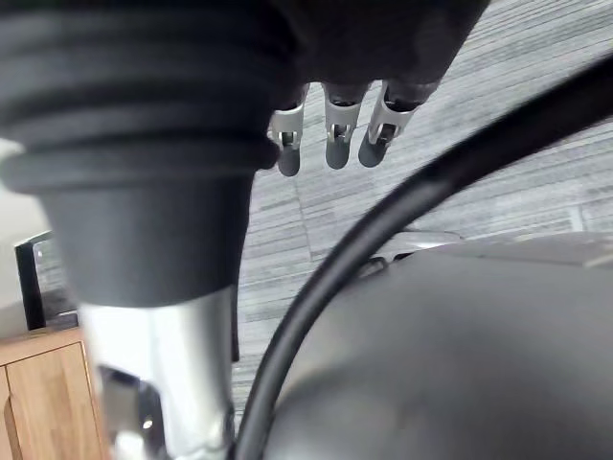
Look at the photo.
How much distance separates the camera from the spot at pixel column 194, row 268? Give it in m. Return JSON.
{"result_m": 0.060}
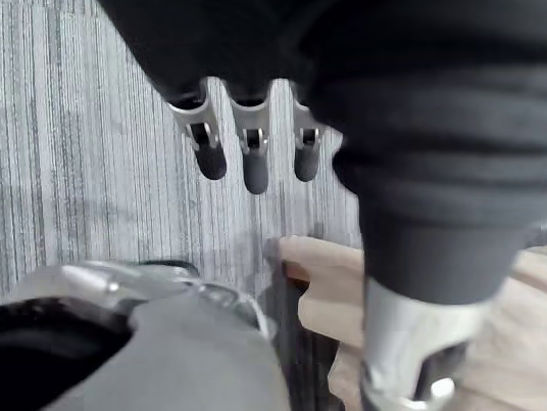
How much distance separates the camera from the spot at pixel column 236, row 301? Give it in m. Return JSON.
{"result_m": 0.204}
